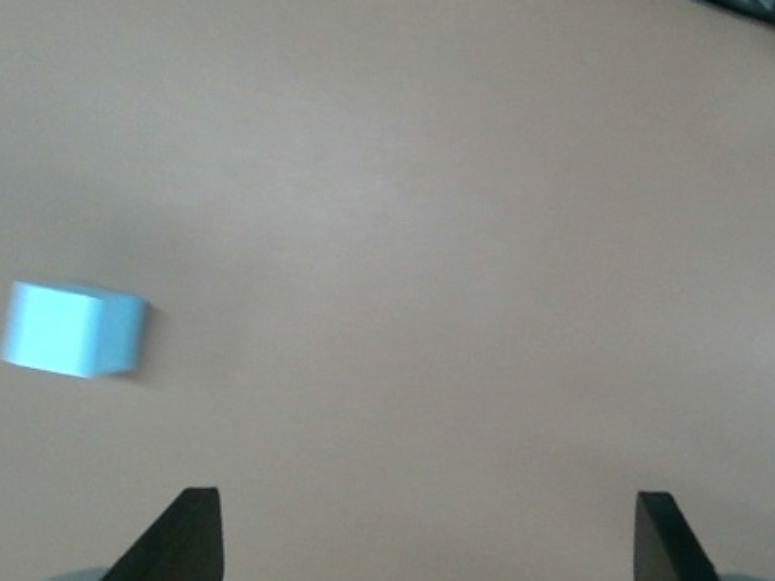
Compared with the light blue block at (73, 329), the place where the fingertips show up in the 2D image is lower.
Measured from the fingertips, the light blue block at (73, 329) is 44.4cm away.
